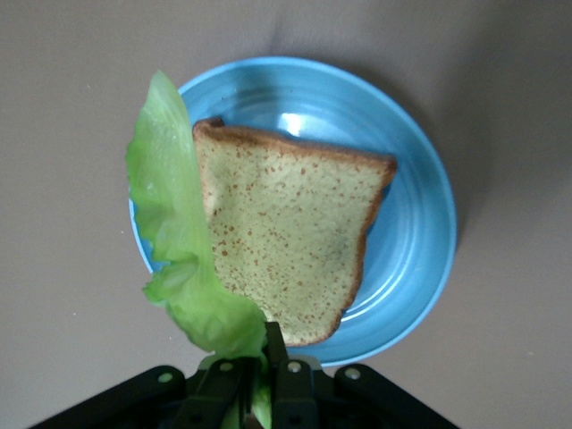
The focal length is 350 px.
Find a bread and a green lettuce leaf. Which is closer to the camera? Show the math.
Bread: at (290, 206), depth ≈ 20.1 cm
Green lettuce leaf: at (221, 321), depth ≈ 12.4 cm
Compare the depths: 12.4 < 20.1
Closer: green lettuce leaf
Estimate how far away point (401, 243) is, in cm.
21.0
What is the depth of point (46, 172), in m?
0.273
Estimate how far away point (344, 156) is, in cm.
18.6
